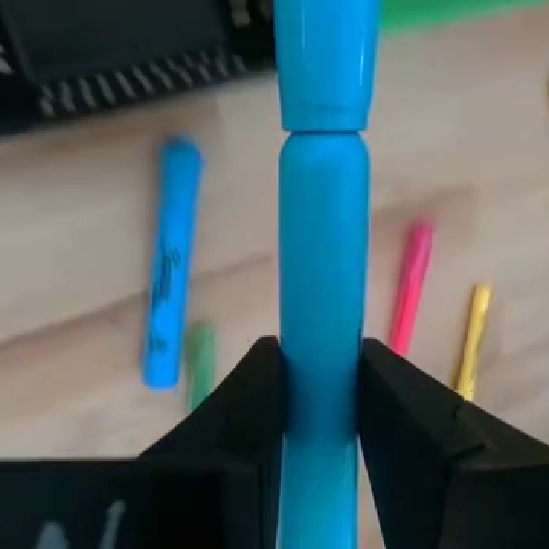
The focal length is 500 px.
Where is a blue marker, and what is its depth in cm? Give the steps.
Pixel: (322, 229)
Opposite edges: (279, 274), (366, 274)
Size in the image = 366 − 279 = 87 px
Actual size ≈ 1.6 cm
Distance = focal length × actual size / size in the image = 500 × 1.6 / 87 = 9.2 cm
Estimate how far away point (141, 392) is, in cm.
26.2
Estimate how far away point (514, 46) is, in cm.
26.4
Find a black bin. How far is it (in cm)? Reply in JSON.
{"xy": [90, 61], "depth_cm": 19.7}
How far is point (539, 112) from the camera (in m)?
0.28
